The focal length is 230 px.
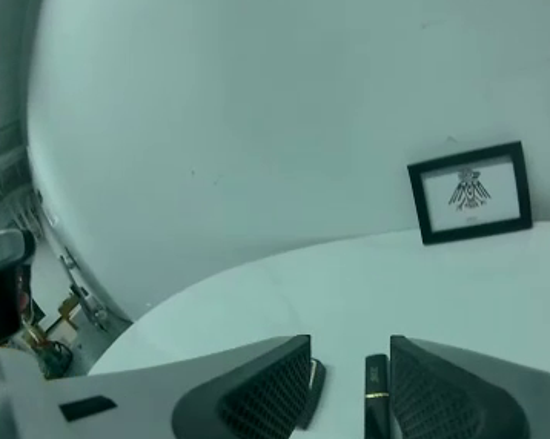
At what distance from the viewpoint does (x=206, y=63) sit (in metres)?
0.379

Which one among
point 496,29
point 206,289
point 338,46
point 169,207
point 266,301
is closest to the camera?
point 496,29

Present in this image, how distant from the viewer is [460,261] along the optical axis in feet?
0.708

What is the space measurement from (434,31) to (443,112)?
102 millimetres

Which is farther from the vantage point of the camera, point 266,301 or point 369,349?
point 266,301

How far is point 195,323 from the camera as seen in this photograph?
1.324 ft

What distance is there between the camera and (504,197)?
0.197 metres

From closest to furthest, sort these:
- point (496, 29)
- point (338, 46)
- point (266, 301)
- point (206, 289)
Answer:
point (496, 29), point (338, 46), point (266, 301), point (206, 289)

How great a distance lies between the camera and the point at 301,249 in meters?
0.451

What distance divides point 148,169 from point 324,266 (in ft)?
1.836

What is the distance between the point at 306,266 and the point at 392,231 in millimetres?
157

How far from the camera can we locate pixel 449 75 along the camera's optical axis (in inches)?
7.76

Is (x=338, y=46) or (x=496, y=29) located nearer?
(x=496, y=29)

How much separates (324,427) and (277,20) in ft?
1.567

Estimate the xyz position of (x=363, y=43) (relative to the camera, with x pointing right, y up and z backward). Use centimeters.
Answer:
(9.7, 22.5, -23.8)

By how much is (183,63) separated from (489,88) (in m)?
0.503

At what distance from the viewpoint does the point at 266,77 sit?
13.16 inches

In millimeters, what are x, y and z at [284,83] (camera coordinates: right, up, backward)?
(6, 202, -323)

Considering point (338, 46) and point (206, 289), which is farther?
point (206, 289)

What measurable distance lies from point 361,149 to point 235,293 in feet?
1.075

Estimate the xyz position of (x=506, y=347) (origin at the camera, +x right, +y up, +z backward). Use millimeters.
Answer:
(179, -109, -111)

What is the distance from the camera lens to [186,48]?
15.19 inches

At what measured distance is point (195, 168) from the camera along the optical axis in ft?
1.721
